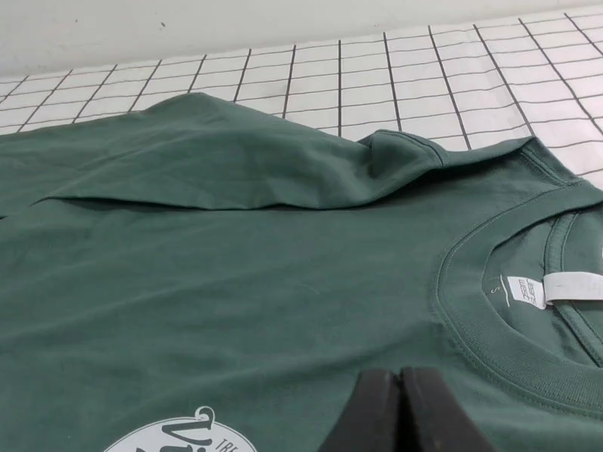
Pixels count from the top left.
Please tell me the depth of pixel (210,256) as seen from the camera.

17.2 in.

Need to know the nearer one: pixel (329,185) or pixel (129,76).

Pixel (329,185).

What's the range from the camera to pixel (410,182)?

18.7 in.

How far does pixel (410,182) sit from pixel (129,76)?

15.1 in.

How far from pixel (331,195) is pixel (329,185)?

0.4 in.

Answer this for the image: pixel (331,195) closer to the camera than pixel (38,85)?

Yes.

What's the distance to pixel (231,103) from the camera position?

23.6 in.

